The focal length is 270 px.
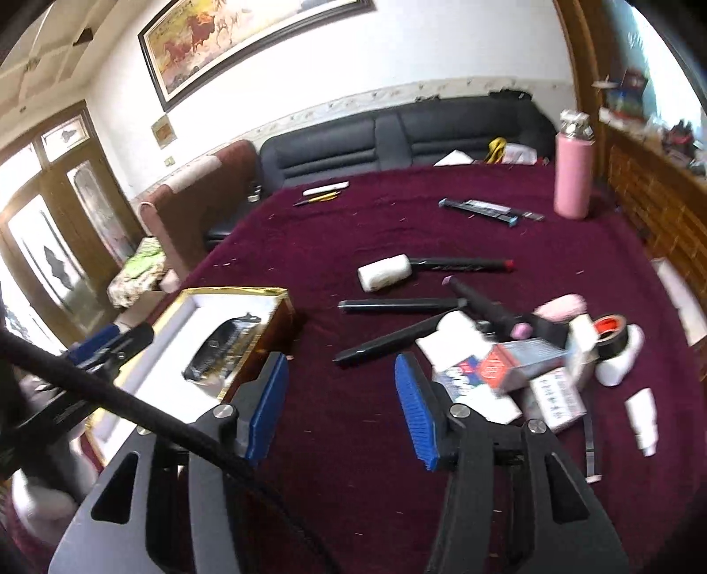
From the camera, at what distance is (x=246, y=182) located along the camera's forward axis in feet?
5.465

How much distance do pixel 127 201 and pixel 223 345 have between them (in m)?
3.276

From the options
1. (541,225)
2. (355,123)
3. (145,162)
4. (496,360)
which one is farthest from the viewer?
(145,162)

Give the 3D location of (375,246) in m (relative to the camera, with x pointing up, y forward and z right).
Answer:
(0.070, 0.428, 0.057)

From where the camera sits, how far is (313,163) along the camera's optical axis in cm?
147.1

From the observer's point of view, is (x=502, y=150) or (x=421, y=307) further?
(x=502, y=150)

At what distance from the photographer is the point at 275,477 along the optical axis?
0.201m

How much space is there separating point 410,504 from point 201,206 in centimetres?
160.3

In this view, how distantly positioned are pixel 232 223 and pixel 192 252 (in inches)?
11.07

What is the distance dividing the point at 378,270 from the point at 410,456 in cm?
21.6

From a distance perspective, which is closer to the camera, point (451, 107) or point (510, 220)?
point (510, 220)

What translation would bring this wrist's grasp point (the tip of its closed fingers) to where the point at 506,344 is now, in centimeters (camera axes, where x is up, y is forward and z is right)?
(-0.4, 4.6, 12.4)

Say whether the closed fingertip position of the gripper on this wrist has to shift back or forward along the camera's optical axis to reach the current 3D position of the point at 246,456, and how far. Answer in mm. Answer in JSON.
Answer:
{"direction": "back", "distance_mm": 72}

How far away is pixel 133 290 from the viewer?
1.688 metres

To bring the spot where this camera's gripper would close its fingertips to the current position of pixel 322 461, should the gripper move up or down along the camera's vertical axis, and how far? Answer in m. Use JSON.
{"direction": "down", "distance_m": 0.113}

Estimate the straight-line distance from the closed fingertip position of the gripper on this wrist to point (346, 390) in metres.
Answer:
0.140

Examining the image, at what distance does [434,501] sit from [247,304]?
34.0 cm

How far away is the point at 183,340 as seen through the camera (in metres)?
0.381

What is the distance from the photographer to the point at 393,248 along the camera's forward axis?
40.8 centimetres

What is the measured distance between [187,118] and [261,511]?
2458mm

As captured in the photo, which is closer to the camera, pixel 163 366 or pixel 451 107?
pixel 163 366

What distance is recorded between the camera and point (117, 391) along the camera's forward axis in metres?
0.036

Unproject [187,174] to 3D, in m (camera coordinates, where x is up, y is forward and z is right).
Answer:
(0.653, 1.261, -0.856)

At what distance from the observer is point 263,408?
77 millimetres

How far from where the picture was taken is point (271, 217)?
0.655 metres

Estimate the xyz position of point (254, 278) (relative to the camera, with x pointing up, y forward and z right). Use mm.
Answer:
(20, 465, -149)

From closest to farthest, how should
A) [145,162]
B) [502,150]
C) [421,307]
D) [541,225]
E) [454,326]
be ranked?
[454,326] < [421,307] < [541,225] < [502,150] < [145,162]
